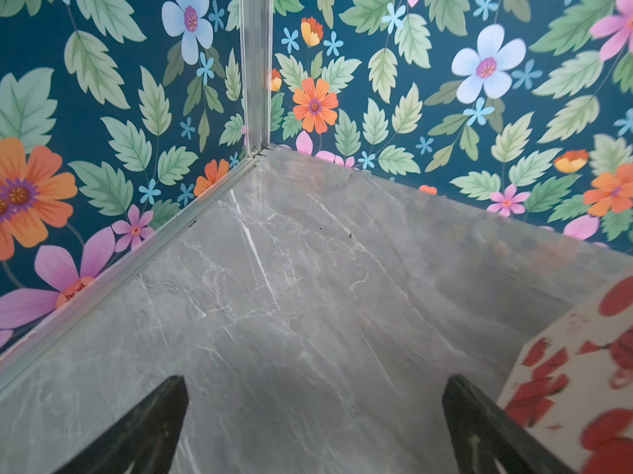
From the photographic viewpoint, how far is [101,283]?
0.998ft

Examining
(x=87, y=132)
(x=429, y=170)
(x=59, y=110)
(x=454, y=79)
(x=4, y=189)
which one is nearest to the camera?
(x=4, y=189)

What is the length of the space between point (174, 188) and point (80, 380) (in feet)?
0.85

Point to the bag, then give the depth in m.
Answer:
(631, 348), 0.141 m

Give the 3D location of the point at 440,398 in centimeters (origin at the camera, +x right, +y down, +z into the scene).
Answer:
(10.5, 12.8, 22.2)

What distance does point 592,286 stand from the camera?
348 mm

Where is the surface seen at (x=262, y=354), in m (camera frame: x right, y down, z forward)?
(-0.047, 0.095, 0.228)

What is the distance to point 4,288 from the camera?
0.761 ft

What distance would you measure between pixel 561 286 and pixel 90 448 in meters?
0.46

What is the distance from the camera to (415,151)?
0.47 m

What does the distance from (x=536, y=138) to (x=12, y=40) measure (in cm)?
59.7

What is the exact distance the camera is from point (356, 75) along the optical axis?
43.6 cm

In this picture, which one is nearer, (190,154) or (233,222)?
(233,222)

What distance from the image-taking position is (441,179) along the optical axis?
1.578 ft

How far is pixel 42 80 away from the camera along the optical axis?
222 millimetres

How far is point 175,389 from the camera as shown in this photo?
0.09m

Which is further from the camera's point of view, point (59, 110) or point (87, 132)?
point (87, 132)

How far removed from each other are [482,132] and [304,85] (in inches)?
11.97
